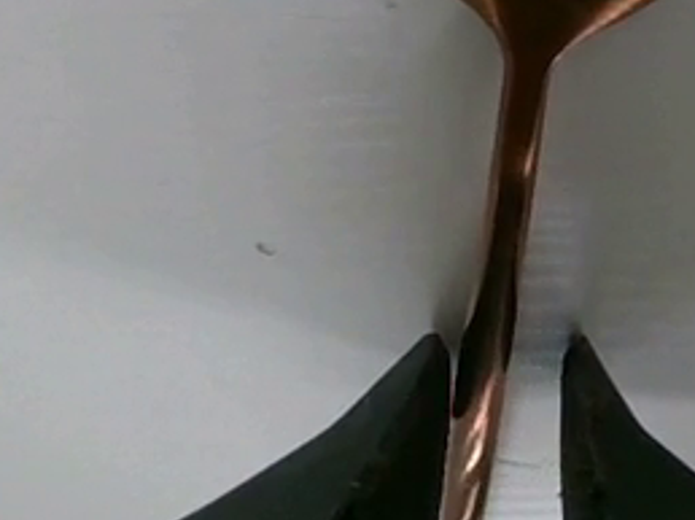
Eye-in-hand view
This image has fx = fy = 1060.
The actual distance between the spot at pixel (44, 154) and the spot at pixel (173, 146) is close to 16 millimetres.
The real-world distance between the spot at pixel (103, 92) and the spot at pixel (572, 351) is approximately 65 millimetres.
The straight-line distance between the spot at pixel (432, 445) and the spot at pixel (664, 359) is 34 millimetres.
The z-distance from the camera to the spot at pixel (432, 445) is 139 millimetres.
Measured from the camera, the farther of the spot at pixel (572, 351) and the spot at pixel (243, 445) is the spot at pixel (243, 445).
